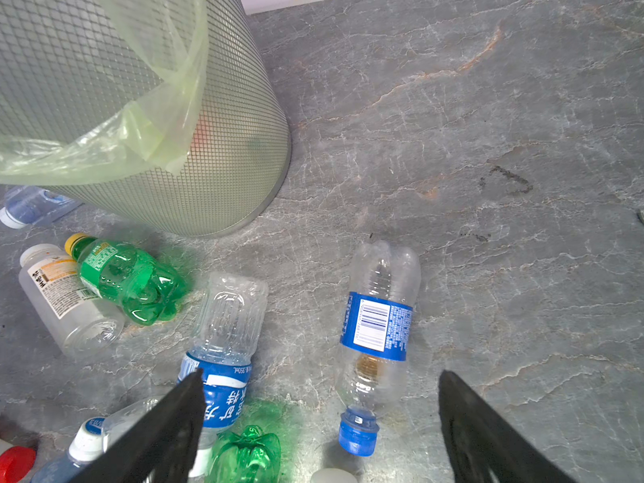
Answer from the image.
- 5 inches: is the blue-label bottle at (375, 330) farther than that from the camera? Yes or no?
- yes
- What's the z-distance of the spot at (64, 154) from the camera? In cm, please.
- roughly 14.2 centimetres
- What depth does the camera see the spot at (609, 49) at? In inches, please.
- roughly 11.6 inches
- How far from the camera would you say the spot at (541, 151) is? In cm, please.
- roughly 28.3 centimetres
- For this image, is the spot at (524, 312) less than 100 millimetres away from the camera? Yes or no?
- no
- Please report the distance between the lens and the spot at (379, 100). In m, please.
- roughly 0.338 metres
